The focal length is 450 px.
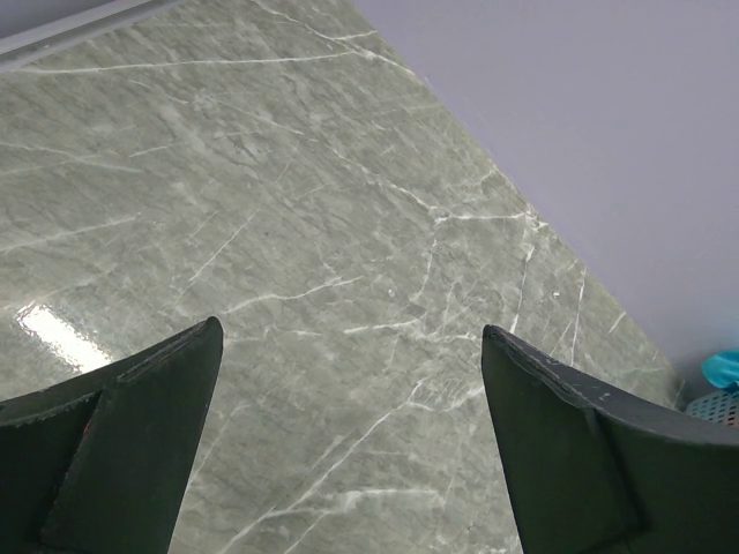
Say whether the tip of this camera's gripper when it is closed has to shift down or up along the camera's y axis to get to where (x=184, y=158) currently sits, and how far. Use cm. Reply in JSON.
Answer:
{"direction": "up", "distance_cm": 11.6}

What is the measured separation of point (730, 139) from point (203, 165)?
1.664 ft

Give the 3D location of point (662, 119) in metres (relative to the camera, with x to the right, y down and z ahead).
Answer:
(0.308, -0.168, 0.467)

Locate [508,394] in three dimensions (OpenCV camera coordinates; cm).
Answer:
(3.7, 3.0, 12.0)

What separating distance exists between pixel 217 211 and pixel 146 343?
11.8 cm

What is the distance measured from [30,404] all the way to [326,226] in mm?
342

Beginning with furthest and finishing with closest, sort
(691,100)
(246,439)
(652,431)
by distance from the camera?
(691,100) → (246,439) → (652,431)

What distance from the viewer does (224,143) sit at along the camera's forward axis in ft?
1.27

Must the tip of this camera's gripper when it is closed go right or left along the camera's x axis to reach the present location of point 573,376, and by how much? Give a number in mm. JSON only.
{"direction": "right", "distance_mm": 51}

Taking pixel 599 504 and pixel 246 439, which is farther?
pixel 246 439

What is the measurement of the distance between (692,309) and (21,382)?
2.347 ft

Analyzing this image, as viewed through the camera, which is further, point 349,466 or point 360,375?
point 360,375

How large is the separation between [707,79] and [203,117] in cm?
47.0

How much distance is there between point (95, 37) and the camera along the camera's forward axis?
0.36m

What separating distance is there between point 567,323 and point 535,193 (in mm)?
175

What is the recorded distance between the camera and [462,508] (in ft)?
1.28

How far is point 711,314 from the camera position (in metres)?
0.58

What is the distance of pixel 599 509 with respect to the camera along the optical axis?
73 mm

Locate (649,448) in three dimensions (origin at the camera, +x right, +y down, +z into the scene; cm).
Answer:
(3.8, 2.3, 6.0)

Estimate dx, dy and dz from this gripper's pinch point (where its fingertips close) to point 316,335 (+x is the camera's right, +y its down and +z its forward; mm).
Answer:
(-36, 28, 223)

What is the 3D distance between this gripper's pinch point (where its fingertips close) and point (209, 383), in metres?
0.05

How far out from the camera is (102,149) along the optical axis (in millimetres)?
330

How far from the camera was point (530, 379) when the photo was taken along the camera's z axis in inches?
4.09

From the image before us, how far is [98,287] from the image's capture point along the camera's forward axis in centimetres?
29.9

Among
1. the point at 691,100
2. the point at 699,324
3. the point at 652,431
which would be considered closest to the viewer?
the point at 652,431

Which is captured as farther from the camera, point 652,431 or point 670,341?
point 670,341

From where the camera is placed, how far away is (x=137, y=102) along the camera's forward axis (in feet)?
1.17
